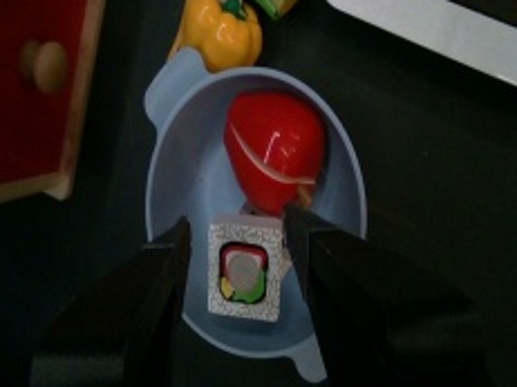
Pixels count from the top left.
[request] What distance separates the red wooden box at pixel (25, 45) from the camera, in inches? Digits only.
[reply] 8.6
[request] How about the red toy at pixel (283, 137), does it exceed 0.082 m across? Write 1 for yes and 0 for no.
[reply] 0
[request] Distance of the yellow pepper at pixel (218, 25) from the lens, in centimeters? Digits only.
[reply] 20.9
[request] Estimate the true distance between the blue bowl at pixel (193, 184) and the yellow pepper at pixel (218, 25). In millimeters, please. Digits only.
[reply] 80
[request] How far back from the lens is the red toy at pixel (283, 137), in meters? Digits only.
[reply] 0.190
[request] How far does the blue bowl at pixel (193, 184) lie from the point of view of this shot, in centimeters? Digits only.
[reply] 24.0
